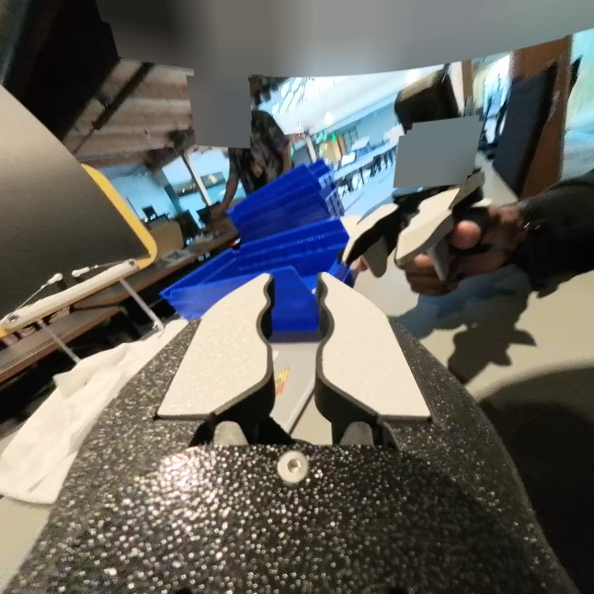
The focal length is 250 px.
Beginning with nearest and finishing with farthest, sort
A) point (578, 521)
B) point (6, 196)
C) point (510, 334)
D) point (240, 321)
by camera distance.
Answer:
point (240, 321), point (578, 521), point (510, 334), point (6, 196)

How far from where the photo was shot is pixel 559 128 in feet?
3.558

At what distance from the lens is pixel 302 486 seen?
4.7 cm

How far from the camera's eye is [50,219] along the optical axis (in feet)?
1.478

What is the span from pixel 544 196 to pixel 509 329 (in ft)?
0.484

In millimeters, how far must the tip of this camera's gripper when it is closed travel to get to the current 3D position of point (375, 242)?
124

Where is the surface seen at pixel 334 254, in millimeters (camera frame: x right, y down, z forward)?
(73, -83, 481)

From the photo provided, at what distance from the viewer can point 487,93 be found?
3.645m

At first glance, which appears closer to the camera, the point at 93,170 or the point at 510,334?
the point at 510,334

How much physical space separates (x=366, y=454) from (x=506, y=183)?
1.030 metres

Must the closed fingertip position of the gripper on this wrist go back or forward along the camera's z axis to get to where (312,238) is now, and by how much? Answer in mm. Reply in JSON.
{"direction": "forward", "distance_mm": 348}

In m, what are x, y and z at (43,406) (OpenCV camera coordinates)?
(-0.339, 0.146, 0.334)

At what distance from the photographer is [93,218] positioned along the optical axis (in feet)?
1.613

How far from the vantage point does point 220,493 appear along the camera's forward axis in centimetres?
4.5

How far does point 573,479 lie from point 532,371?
0.260 feet

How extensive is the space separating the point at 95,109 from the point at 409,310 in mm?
6259

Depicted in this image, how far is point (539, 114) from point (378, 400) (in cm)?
90.9

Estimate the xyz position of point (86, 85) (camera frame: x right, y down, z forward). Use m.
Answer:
(-2.009, -2.024, 2.382)

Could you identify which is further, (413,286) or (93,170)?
(93,170)

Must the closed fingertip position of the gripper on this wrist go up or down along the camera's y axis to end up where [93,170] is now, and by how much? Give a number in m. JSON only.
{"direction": "up", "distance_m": 0.250}

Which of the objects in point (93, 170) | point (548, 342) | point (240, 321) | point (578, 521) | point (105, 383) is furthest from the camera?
point (93, 170)

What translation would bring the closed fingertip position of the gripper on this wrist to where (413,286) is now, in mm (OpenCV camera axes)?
(131, -2, 137)

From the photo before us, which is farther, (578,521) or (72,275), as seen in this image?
(72,275)

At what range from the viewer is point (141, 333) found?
208.0 centimetres

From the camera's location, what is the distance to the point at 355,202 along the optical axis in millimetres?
1355

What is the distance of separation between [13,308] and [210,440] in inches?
21.23

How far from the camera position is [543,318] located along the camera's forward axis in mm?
231
